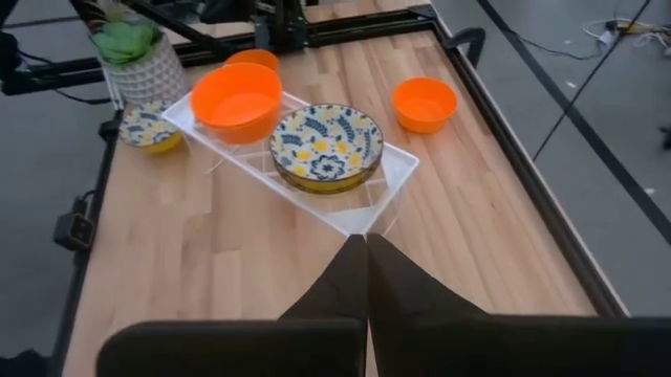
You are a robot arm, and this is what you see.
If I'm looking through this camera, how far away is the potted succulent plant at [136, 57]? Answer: 60.9 cm
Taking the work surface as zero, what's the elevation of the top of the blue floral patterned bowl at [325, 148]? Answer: 21.9 cm
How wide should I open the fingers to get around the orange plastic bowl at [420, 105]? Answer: 11.7 cm
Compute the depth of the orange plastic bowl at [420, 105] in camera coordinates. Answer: 67.7 cm
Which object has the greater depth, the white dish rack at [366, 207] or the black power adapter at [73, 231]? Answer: the black power adapter
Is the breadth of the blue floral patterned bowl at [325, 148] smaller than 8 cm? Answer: no
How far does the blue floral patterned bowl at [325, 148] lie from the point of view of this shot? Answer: 41.1 cm
